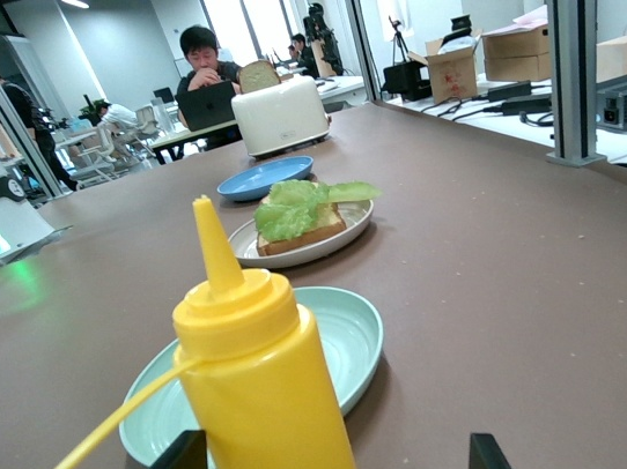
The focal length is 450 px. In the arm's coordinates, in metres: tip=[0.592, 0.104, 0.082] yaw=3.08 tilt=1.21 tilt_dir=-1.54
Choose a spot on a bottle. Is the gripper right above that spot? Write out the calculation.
Bottle: at (259, 392)
Spot straight below the gripper: (342, 442)
Offset right in the picture ≈ -0.008 m
Offset up in the picture ≈ -0.024 m, after correcting for the viewing angle (in raw pixels, the point is above the landing spot)
Picture right, in the arm's axes = (cos(yaw), sin(yaw)) = (cos(3.08), sin(3.08)) = (-0.998, 0.062)
Picture up, in the arm's axes = (-sin(yaw), cos(yaw)) = (-0.062, -0.998)
Move = offset right · picture right + offset up · picture up = -0.008 · (-0.998, 0.062) + (-0.024) · (-0.062, -0.998) = (0.009, 0.023) m
Goal = tip + move = (0.592, 0.104) + (0.009, 0.023) = (0.601, 0.127) m
Length of the move = √(0.009² + 0.023²) = 0.025 m
Lined up (within 0.02 m)? 0.025 ≥ 0.02, so no
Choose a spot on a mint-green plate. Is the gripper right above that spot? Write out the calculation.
Mint-green plate: at (349, 324)
Spot straight below the gripper: (342, 442)
Offset right in the picture ≈ -0.023 m
Offset up in the picture ≈ 0.195 m
Picture right, in the arm's axes = (cos(yaw), sin(yaw)) = (cos(3.08), sin(3.08)) = (-0.998, 0.062)
Picture up, in the arm's axes = (-sin(yaw), cos(yaw)) = (-0.062, -0.998)
Move = offset right · picture right + offset up · picture up = -0.023 · (-0.998, 0.062) + 0.195 · (-0.062, -0.998) = (0.011, -0.196) m
Goal = tip + move = (0.592, 0.104) + (0.011, -0.196) = (0.603, -0.092) m
Length of the move = √(0.011² + (-0.196)²) = 0.196 m
Lined up (within 0.02 m)? 0.196 ≥ 0.02, so no
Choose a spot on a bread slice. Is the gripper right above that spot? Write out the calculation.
Bread slice: at (329, 224)
Spot straight below the gripper: (342, 442)
Offset right in the picture ≈ -0.054 m
Offset up in the picture ≈ 0.416 m
Picture right, in the arm's axes = (cos(yaw), sin(yaw)) = (cos(3.08), sin(3.08)) = (-0.998, 0.062)
Picture up, in the arm's axes = (-sin(yaw), cos(yaw)) = (-0.062, -0.998)
Move = offset right · picture right + offset up · picture up = -0.054 · (-0.998, 0.062) + 0.416 · (-0.062, -0.998) = (0.028, -0.419) m
Goal = tip + move = (0.592, 0.104) + (0.028, -0.419) = (0.620, -0.315) m
Length of the move = √(0.028² + (-0.419)²) = 0.420 m
Lined up (within 0.02 m)? 0.420 ≥ 0.02, so no
